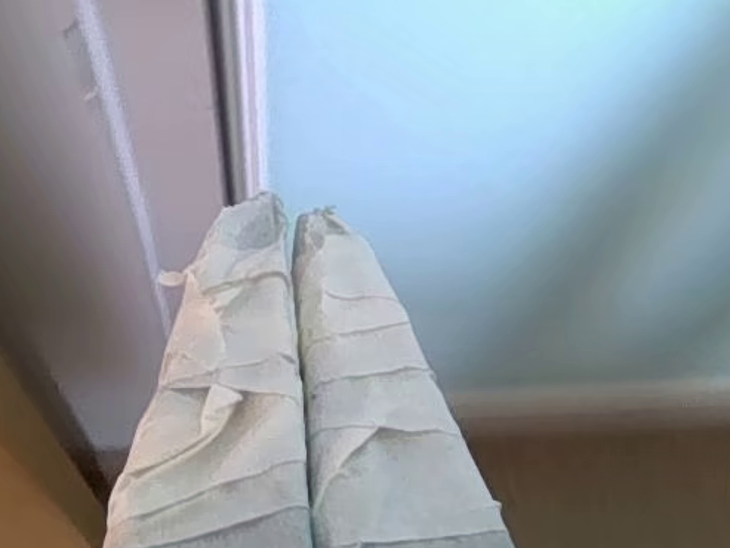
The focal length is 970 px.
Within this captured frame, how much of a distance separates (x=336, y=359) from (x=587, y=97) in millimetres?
472

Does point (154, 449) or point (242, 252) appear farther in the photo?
point (242, 252)

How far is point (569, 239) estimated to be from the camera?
2.219ft

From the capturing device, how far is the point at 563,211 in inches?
25.28

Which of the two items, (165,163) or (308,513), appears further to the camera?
(165,163)

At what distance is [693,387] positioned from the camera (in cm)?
92.0

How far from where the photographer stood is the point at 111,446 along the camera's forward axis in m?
0.820

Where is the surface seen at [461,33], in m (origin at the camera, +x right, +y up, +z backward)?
(0.045, 0.117, -0.488)

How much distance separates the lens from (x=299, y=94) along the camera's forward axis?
50.8 cm

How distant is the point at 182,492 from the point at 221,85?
1.307 ft

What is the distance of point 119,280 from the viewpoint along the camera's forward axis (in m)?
0.575

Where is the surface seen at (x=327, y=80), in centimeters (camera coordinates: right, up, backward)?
(-2.1, 9.9, -50.2)

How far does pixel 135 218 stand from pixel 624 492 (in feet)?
1.895

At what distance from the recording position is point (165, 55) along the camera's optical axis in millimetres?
431

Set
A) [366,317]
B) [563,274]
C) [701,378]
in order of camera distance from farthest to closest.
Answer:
1. [701,378]
2. [563,274]
3. [366,317]

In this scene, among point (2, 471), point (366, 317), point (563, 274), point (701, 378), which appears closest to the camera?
point (366, 317)

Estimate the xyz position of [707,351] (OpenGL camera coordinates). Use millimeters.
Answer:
(280, -65, -874)

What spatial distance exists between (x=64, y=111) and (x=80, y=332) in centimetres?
22.6

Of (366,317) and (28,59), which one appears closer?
(366,317)

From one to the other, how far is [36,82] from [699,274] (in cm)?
50.7

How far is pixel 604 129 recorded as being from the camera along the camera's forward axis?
573 mm

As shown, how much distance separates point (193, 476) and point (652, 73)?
0.494m

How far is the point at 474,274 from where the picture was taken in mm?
702
